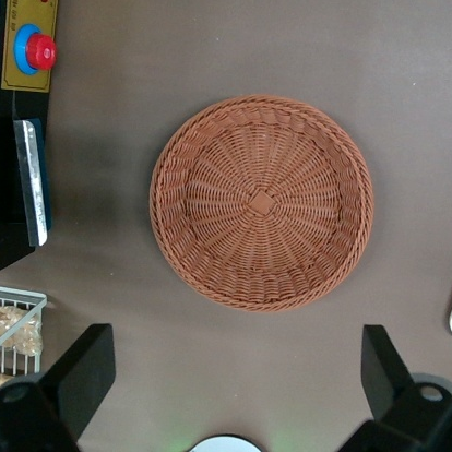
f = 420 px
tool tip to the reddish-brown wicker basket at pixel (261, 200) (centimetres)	43.2
